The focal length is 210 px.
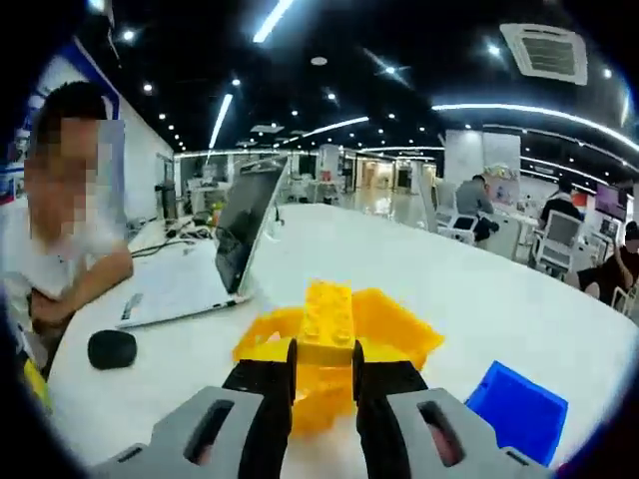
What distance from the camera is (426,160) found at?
458.4 centimetres

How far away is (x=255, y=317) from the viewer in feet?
0.984

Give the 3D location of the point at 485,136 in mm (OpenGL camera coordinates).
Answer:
(2878, 1872, -2578)

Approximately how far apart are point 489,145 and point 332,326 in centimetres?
414.8

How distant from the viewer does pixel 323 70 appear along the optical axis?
2.366 m

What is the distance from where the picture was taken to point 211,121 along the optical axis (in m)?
3.870

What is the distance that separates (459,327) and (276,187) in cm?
37.4

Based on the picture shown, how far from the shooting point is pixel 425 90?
2.473 meters

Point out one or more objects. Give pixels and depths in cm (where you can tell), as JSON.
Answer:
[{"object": "yellow block", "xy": [327, 317], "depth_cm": 12.1}, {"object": "open laptop", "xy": [240, 234], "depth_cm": 37.8}, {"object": "blue bin", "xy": [519, 409]}, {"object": "yellow bin", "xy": [391, 329], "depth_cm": 20.5}, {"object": "black mouse", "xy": [111, 348]}]

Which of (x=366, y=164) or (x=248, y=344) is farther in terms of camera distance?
(x=366, y=164)

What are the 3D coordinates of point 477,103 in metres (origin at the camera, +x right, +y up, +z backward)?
(2.589, 2.328, -2.253)

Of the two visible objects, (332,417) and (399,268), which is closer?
(332,417)

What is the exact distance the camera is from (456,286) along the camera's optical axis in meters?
0.400

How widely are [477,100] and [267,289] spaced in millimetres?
3969

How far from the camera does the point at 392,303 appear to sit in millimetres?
221

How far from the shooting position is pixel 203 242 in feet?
1.876

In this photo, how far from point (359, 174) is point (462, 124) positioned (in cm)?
290.3

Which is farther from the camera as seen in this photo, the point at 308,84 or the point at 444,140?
the point at 444,140
